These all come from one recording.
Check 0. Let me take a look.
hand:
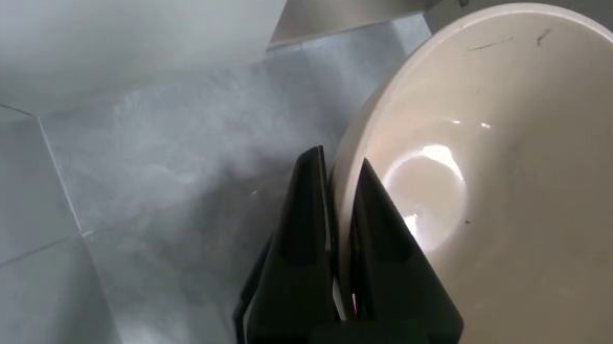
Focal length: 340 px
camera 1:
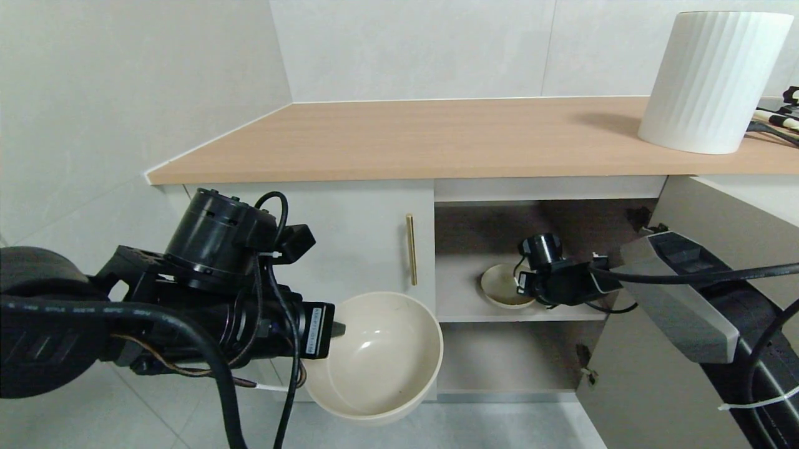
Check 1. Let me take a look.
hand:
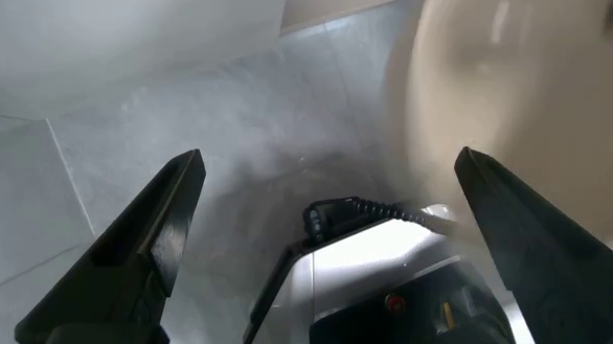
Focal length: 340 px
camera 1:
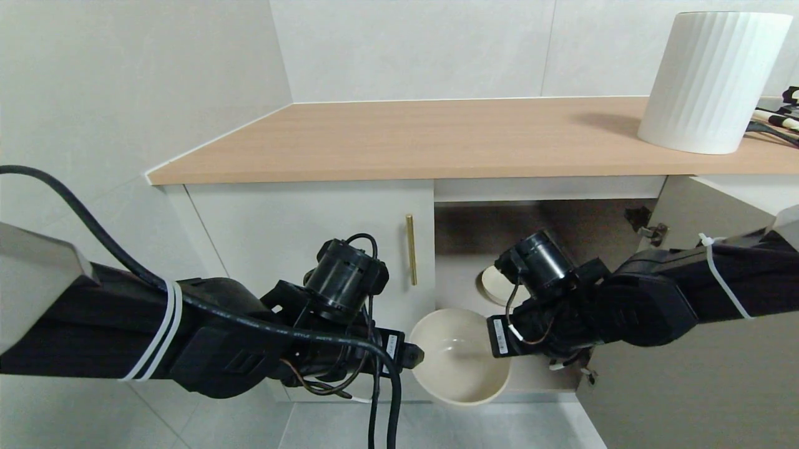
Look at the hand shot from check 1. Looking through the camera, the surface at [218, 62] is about 586 mm away.
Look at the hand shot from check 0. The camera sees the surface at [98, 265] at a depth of 669 mm.
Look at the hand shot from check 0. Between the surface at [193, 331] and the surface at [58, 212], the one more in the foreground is the surface at [58, 212].
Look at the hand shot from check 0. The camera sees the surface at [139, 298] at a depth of 690 mm.
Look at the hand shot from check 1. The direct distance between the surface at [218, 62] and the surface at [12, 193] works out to 362 mm.
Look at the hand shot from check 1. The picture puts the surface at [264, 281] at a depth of 698 mm.
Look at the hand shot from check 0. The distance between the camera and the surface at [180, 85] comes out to 716 mm.
